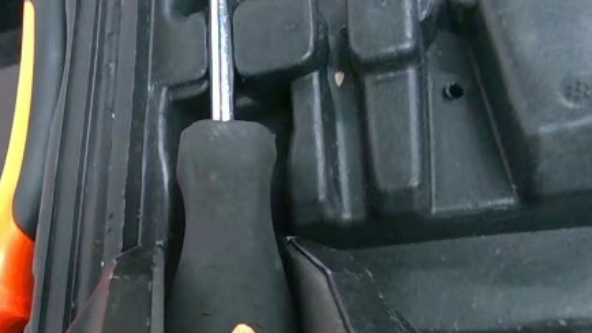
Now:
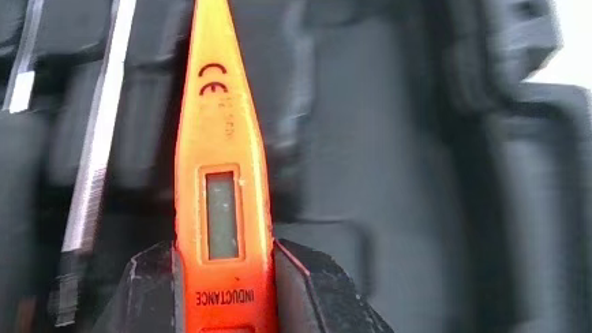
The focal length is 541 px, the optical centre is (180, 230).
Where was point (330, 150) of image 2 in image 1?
out of view
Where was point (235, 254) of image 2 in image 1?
out of view
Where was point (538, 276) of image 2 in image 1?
out of view
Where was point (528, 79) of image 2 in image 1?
out of view
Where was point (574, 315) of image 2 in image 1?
out of view
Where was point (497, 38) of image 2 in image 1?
out of view
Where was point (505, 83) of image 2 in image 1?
out of view
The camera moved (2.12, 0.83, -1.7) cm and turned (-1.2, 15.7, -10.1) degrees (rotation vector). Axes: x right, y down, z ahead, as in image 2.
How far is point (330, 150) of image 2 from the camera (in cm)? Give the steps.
Match in image 1: out of view, so can't triangulate
Depth by eye: about 12.0 cm
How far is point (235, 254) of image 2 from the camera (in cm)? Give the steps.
Match in image 1: out of view, so can't triangulate
Depth by eye: about 8.7 cm
